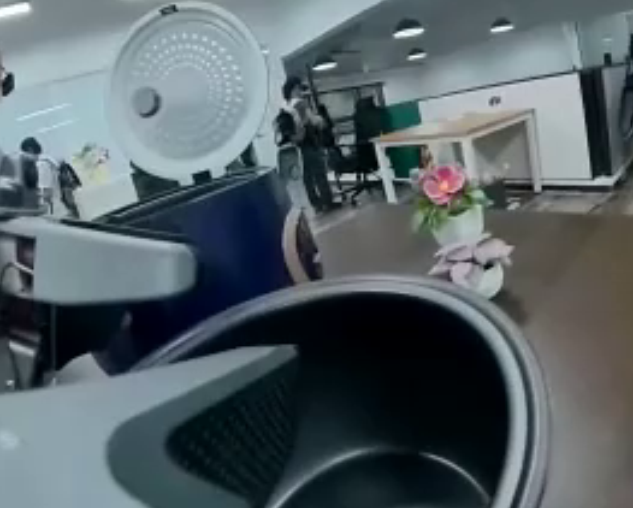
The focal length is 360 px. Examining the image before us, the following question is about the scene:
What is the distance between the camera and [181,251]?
0.630 feet

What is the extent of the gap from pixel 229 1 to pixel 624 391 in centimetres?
617.7

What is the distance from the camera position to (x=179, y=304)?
34.3cm

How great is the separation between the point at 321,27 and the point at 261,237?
4888mm

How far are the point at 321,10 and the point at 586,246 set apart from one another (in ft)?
16.137

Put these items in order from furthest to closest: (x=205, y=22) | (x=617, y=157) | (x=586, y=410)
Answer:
(x=617, y=157) > (x=205, y=22) > (x=586, y=410)

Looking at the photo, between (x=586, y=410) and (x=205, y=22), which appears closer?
(x=586, y=410)

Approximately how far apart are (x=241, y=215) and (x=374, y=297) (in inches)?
7.06

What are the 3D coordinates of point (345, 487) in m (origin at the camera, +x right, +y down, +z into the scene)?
(0.011, 0.179, 0.273)

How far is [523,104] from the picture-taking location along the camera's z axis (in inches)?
94.31

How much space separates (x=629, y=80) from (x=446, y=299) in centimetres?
274.8

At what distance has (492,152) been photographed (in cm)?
280.4

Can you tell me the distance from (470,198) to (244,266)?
1.038ft

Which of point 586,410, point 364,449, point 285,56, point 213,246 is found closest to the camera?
point 586,410

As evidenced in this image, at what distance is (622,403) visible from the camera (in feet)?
0.691

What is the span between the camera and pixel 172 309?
34.2 cm

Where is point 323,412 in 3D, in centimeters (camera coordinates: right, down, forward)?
(0.0, 12.2, 28.7)

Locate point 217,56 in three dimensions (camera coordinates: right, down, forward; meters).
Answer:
(-0.165, -0.283, 0.524)

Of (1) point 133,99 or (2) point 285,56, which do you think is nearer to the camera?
(1) point 133,99

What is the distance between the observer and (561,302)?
34.2 centimetres

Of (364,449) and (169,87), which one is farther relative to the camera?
(169,87)

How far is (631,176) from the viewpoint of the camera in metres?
2.133

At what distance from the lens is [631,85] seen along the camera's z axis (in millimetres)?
1649
